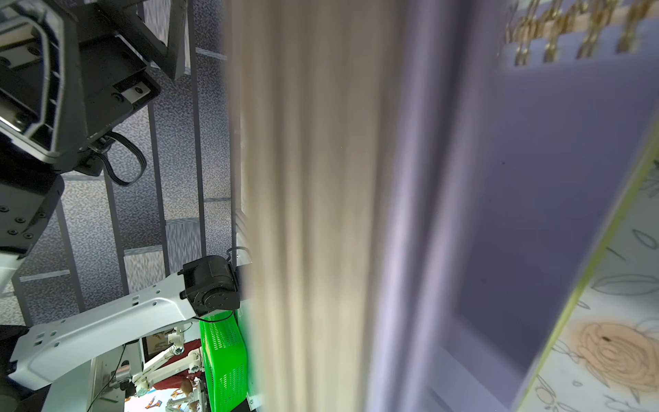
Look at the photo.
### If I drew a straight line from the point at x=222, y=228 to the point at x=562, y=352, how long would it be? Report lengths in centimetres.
75.7 cm

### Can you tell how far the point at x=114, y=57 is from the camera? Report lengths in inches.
7.4 in

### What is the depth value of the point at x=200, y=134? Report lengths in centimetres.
62.1 cm

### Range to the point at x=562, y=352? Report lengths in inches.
4.8 in

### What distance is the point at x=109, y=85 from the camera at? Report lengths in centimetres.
17.7 cm

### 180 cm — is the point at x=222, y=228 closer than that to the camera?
yes

